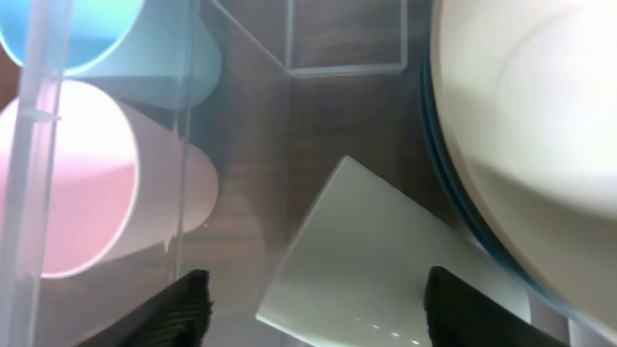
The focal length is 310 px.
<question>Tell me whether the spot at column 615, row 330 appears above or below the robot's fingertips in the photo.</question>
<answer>Below</answer>
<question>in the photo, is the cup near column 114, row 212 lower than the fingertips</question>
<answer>No</answer>
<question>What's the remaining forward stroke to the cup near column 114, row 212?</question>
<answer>2.9 centimeters</answer>
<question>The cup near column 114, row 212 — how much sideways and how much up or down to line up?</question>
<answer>Left by 7.5 centimeters, then up by 0.7 centimeters</answer>
